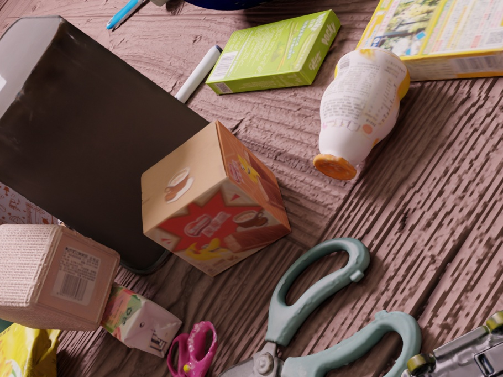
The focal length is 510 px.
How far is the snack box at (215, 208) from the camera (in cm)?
45.7
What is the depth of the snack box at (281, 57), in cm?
58.9
